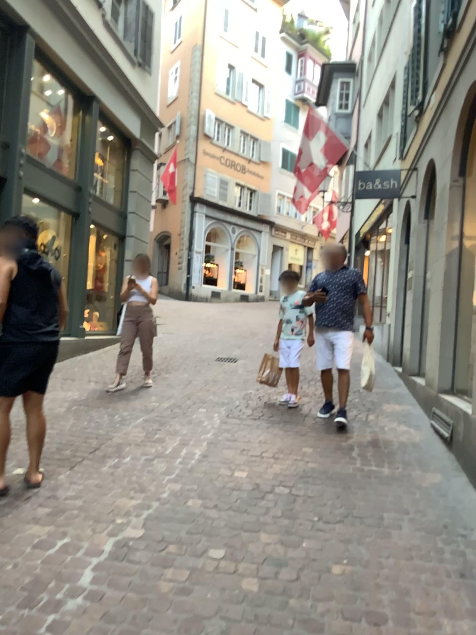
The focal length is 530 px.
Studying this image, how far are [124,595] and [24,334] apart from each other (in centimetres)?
159

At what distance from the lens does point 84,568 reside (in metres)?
2.31

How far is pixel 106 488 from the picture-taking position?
10.3ft

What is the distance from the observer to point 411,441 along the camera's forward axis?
4242 mm

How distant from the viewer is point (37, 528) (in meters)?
2.64

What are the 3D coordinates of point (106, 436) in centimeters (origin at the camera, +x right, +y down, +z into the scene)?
(-101, 97, 406)

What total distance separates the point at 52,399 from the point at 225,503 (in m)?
2.60

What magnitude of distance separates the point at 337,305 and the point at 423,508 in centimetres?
221

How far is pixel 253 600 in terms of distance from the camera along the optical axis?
6.97 ft

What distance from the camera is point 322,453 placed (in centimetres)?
390

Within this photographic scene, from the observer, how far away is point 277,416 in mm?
4828

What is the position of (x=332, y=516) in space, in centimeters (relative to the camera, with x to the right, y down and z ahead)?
(53, 114, 291)

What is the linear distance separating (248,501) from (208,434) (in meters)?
1.21

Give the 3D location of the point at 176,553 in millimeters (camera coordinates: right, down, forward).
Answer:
(-286, 1134, 2457)

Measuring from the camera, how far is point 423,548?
2.60 m

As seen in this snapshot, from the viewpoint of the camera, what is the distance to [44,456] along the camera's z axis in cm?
363

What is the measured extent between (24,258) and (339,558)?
2381mm
